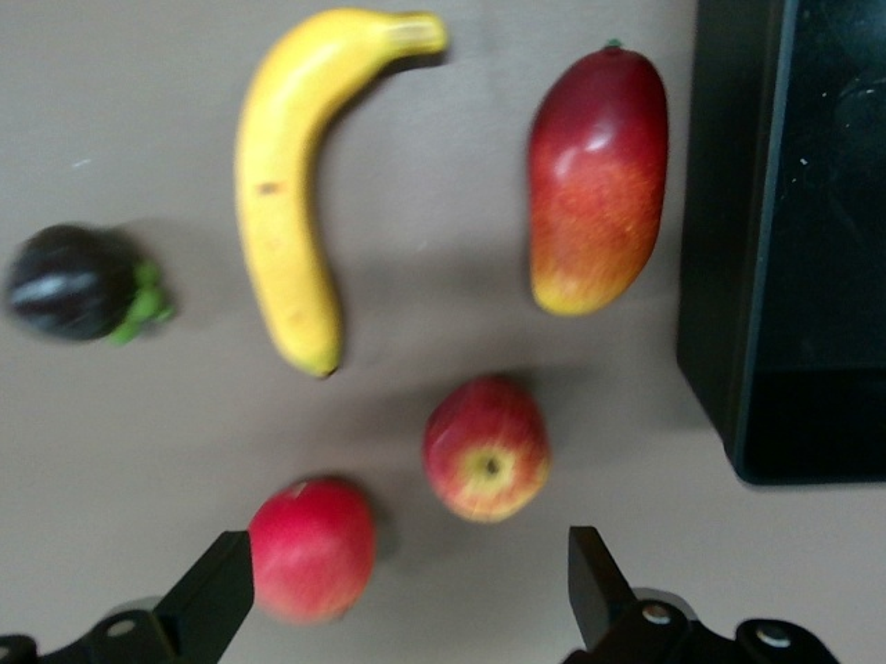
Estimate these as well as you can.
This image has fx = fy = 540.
Is the apple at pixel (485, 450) too wide relative to a 4cm gripper opening?
=> yep
If someone slid the apple over to the banana, would it travel up or down in the frame?
=> up
Which side of the banana is the apple on in the image, left or right?
=> right
